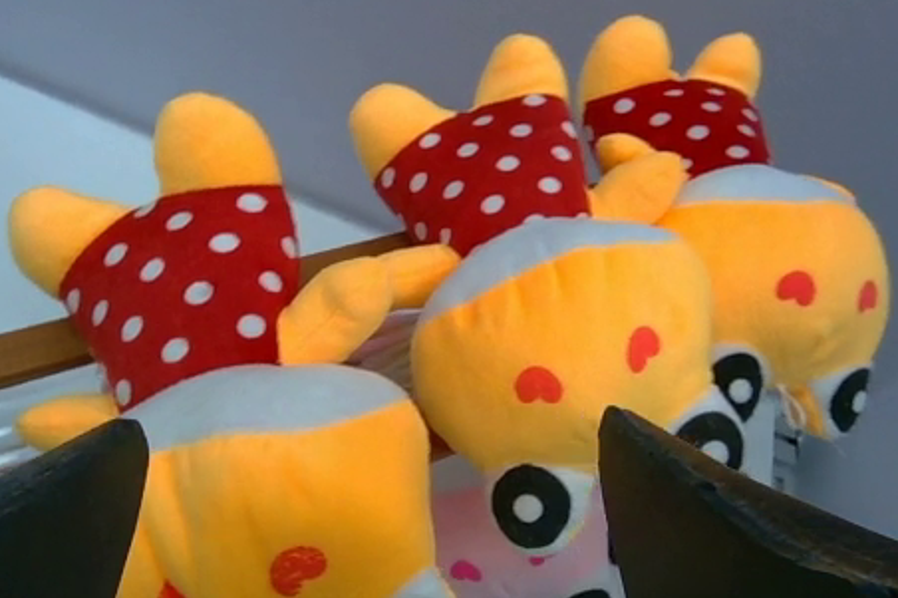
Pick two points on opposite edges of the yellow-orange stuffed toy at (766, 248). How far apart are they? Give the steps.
True span ≈ 20.4 cm
Opposite edges: (638, 16), (859, 414)
Span in the image = √((859 - 638)² + (414 - 16)²) = 455 px
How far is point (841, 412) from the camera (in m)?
0.327
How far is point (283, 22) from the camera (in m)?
0.571
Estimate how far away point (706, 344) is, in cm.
27.2
